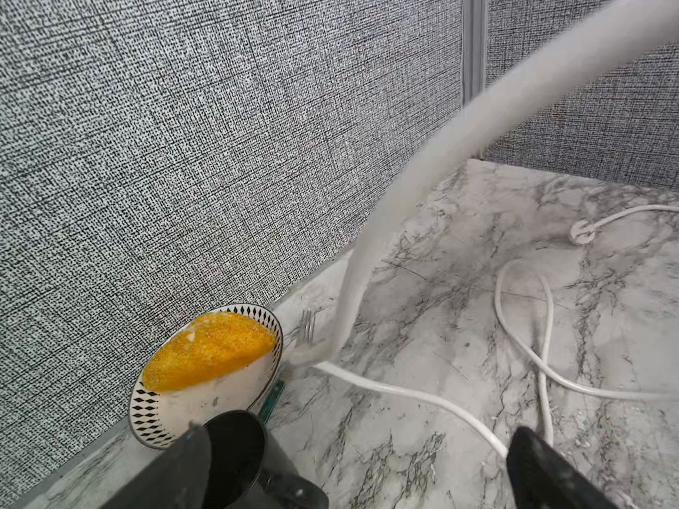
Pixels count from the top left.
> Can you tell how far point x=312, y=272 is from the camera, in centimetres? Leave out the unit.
59.7
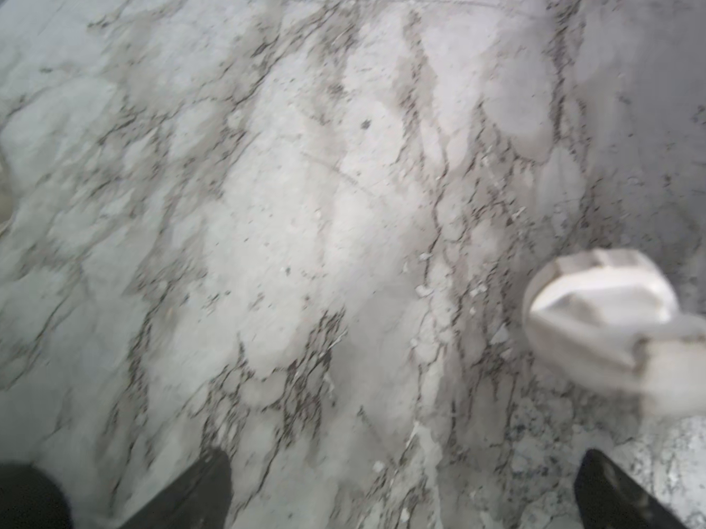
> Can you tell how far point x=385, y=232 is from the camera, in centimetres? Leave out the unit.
20.3
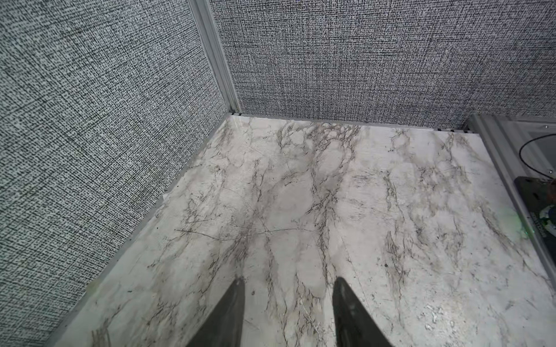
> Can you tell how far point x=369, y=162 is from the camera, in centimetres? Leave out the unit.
45.2
